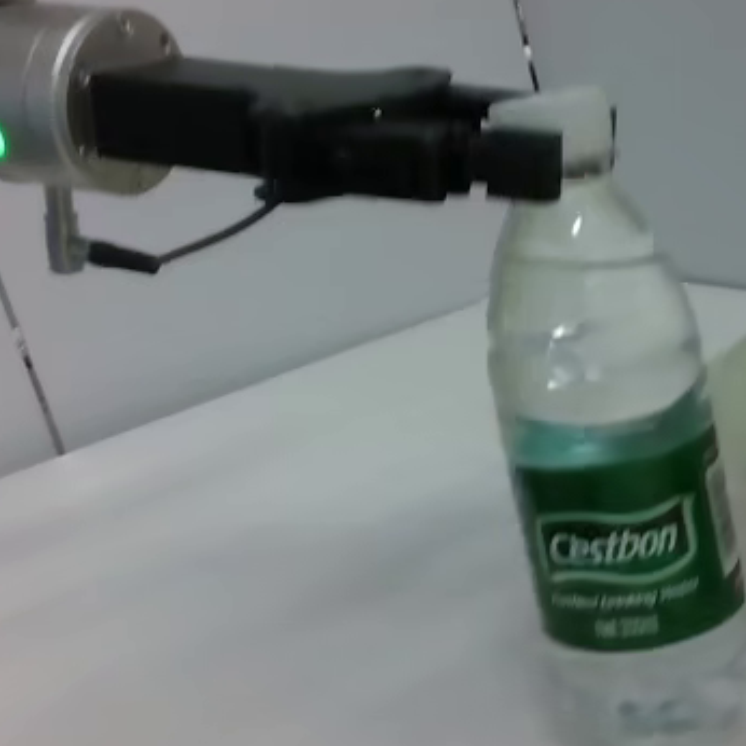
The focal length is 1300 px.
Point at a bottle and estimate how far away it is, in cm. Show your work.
Location: (604, 410)
Opposite edges: (508, 451), (709, 413)
Apparent size = sqrt((709 - 508)^2 + (451 - 413)^2) = 205 px
True size ≈ 5.4 cm
Depth = focal length * true size / apparent size = 1300 * 5.4 / 205 = 34.2 cm
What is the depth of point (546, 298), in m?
0.330
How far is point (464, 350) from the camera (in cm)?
86.6
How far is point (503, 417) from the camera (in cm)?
34.5
